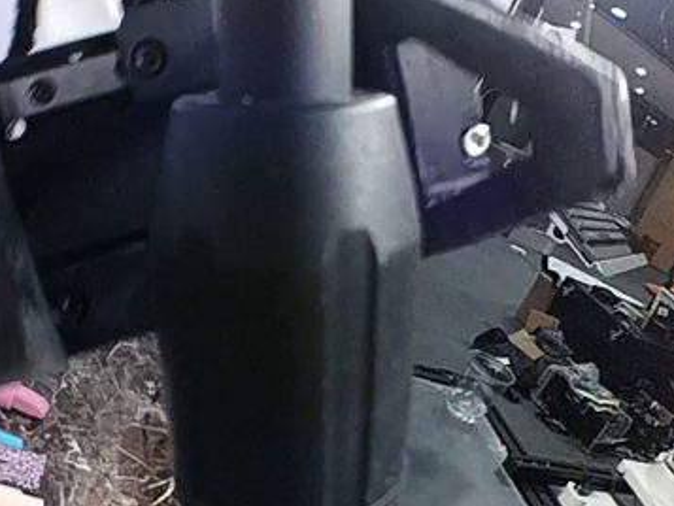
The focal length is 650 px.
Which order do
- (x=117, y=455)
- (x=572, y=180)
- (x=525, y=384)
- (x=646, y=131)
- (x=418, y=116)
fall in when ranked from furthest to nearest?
(x=646, y=131)
(x=525, y=384)
(x=117, y=455)
(x=418, y=116)
(x=572, y=180)

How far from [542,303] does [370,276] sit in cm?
406.6

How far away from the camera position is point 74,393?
647 millimetres

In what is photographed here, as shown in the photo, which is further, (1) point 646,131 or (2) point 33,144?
(1) point 646,131

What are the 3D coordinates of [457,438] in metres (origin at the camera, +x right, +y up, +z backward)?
(0.183, -0.273, -0.928)

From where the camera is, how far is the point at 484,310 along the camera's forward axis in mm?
4068

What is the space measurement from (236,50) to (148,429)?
656mm

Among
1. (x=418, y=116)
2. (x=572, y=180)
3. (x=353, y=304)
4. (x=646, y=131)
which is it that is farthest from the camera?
(x=646, y=131)

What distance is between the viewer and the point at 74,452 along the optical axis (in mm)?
570

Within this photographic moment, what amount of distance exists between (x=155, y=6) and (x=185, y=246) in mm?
83

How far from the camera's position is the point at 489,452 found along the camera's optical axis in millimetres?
930

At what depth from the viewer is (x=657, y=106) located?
4628 mm

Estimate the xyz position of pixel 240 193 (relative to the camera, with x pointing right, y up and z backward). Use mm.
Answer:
(-9, 6, -61)

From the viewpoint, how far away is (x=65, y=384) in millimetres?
654

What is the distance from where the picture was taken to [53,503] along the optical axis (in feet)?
1.648

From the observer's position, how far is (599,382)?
3346 millimetres

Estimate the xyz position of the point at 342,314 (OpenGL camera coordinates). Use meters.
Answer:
(0.001, -0.006, -0.063)

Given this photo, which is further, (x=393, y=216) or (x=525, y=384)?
(x=525, y=384)

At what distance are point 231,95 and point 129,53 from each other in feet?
0.248

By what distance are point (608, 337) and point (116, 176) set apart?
145.15 inches

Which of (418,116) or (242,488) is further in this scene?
(418,116)

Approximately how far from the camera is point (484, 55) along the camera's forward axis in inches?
3.70
